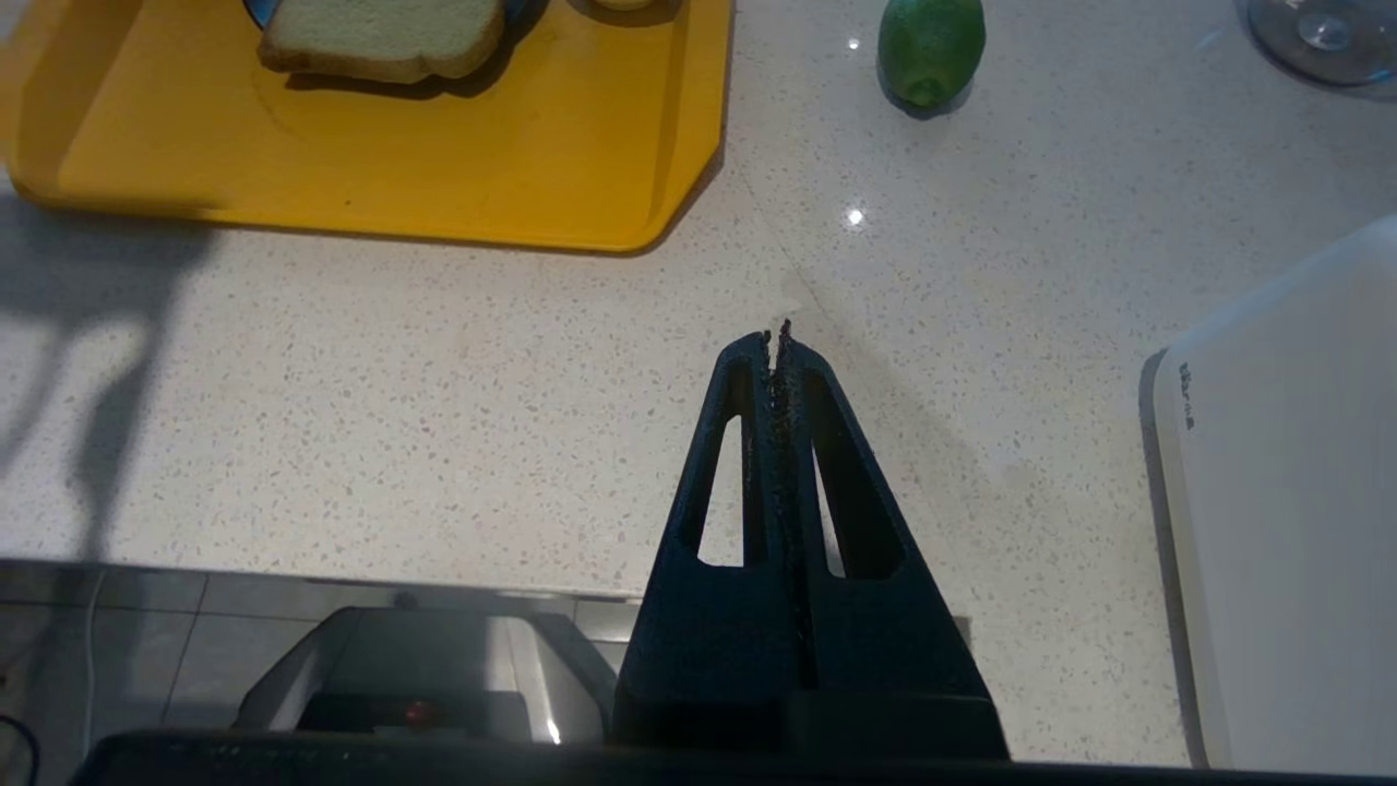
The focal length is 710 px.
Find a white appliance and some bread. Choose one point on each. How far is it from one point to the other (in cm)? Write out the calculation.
White appliance: at (1278, 378), depth ≈ 28.1 cm
Bread: at (400, 42), depth ≈ 40.9 cm
Offset in the image plane ≈ 45.6 cm
Depth offset = 40.9 - 28.1 = 12.8 cm
Total distance = √(offset in the image plane² + depth offset²) = √(45.6² + 12.8²) = 47.4 cm
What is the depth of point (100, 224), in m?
0.395
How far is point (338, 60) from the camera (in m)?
0.411
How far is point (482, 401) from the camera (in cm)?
36.7
